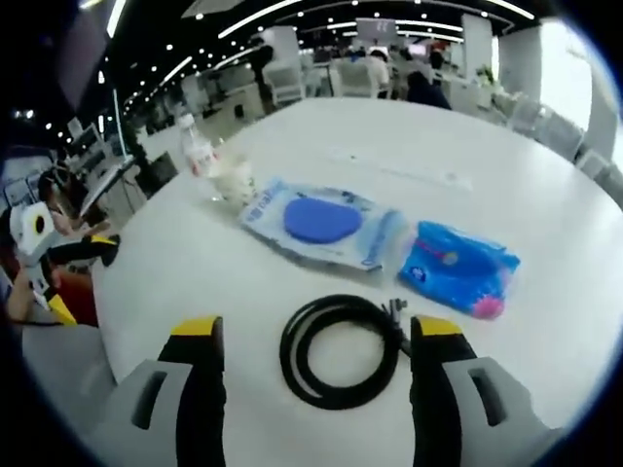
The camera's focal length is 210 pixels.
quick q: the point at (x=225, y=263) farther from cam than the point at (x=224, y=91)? No.
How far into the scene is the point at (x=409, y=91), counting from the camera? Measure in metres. 1.779
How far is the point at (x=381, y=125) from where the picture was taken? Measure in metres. 0.511
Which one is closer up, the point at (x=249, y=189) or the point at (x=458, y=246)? point at (x=458, y=246)
